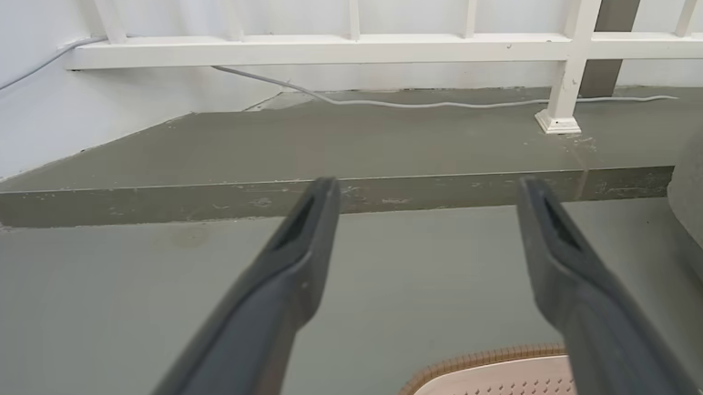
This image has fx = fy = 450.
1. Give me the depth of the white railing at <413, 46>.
Its depth is about 27.7 in.
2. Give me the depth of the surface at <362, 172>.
Its depth is about 28.9 in.
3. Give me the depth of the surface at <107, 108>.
Its depth is about 32.2 in.
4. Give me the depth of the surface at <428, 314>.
Its depth is about 23.7 in.
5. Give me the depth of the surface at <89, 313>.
Its depth is about 25.6 in.
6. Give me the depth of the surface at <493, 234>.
Its depth is about 27.7 in.
